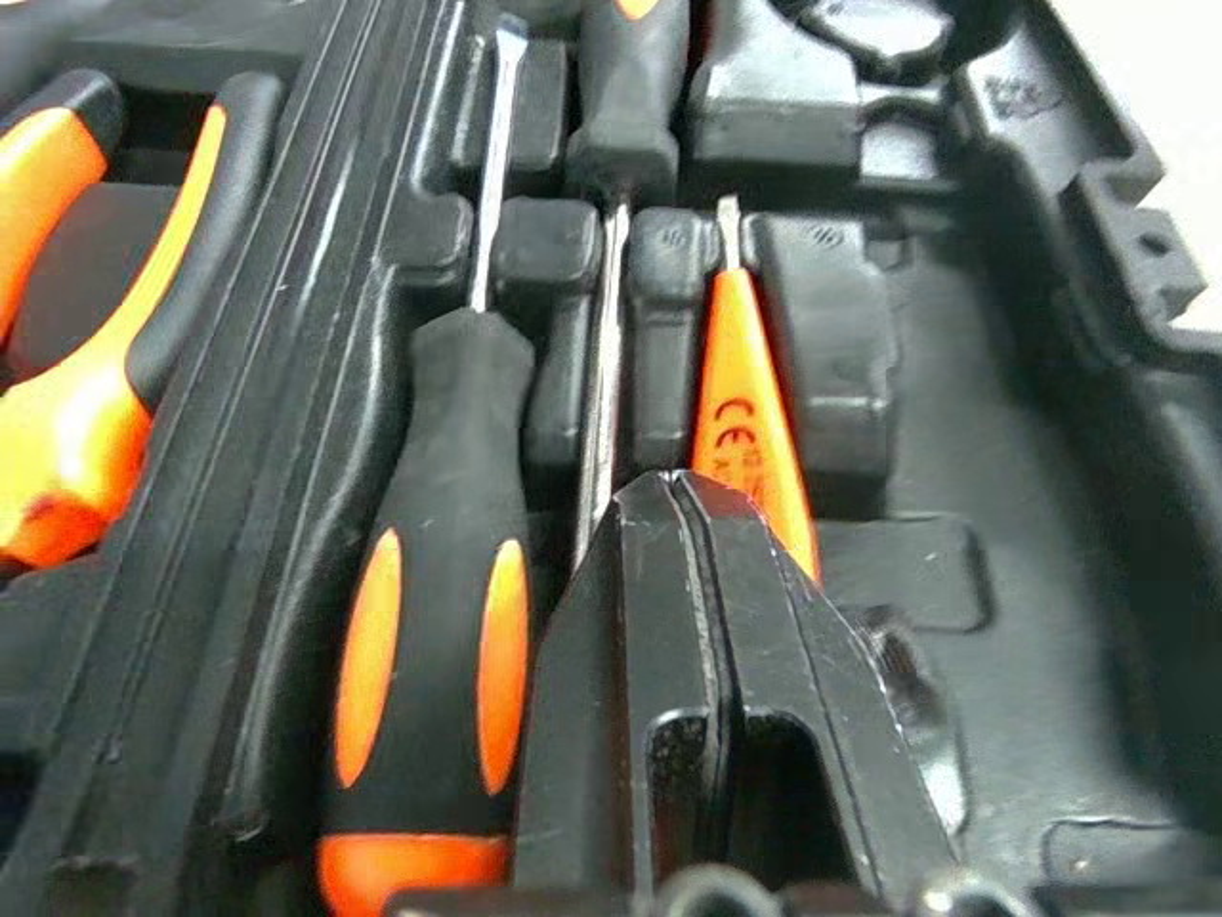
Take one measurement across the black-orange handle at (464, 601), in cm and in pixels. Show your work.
Physical span ≈ 2.1 cm
Edges: (357, 589), (529, 609)
Span in the image = √((529 − 357)² + (609 − 589)²) = 173 px
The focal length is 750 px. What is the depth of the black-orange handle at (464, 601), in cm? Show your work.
Depth = focal length × physical span / span in the image = 750 × 2.1 / 173 = 9.1 cm
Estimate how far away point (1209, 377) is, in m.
0.111
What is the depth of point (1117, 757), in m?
0.101
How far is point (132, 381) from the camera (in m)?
0.103
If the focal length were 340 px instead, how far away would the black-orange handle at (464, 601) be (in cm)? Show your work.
Depth = focal length × physical span / span in the image = 340 × 2.1 / 173 = 4.1 cm
